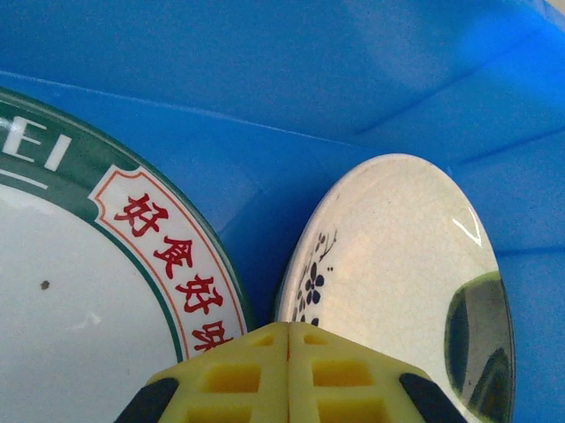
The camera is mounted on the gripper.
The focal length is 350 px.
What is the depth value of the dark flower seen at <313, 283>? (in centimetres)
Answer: About 13.1 cm
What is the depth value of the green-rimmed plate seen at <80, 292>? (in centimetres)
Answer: About 9.9 cm
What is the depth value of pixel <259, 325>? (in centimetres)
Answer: About 13.4 cm
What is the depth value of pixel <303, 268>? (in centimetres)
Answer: About 10.9 cm
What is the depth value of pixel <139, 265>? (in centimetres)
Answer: About 10.8 cm
